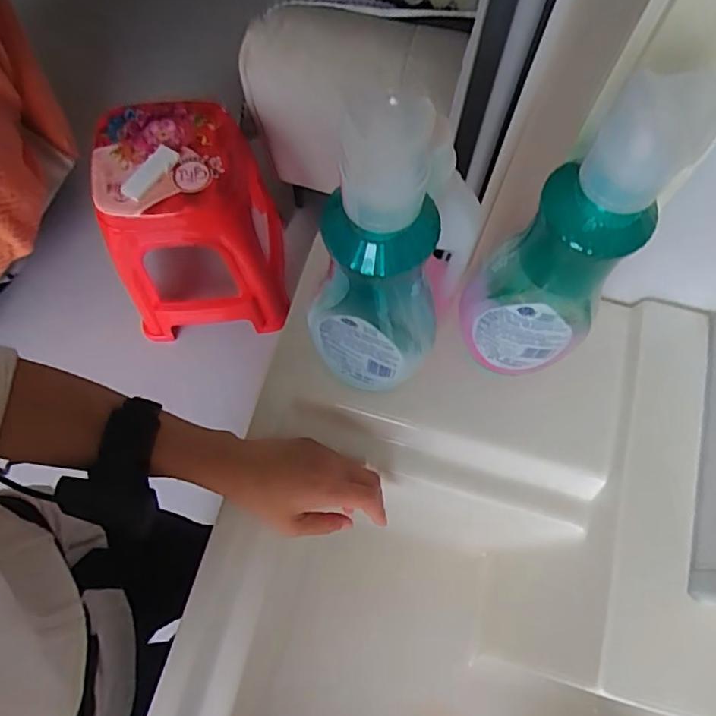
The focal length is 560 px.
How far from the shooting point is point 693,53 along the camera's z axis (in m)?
0.28

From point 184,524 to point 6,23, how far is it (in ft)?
3.21

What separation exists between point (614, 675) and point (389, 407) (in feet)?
0.88

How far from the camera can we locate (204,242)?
3.687ft

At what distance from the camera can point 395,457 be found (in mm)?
501

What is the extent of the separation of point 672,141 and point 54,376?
0.42m

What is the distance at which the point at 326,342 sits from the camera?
446 mm

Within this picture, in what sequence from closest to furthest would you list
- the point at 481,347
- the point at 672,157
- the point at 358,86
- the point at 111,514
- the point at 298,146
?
the point at 672,157
the point at 111,514
the point at 481,347
the point at 358,86
the point at 298,146

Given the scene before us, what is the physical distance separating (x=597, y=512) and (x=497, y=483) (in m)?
0.09

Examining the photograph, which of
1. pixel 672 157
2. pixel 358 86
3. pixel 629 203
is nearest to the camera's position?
pixel 672 157

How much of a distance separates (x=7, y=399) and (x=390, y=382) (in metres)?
0.28

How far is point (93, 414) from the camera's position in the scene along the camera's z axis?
1.360ft

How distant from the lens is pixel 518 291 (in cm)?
38.9

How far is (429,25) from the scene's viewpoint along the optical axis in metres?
1.02

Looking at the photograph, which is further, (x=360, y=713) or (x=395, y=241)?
(x=360, y=713)

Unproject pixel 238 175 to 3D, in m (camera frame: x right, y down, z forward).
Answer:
(-0.258, -0.394, 1.216)

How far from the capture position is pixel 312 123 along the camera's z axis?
3.692 feet

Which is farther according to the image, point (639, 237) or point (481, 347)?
point (481, 347)

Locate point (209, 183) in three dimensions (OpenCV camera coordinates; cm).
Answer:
(-28.2, -33.1, 106.6)

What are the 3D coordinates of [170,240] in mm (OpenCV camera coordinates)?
(-368, -231, 1101)

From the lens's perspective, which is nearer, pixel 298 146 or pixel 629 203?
pixel 629 203

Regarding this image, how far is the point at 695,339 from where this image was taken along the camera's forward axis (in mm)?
506

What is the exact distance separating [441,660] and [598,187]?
546 mm
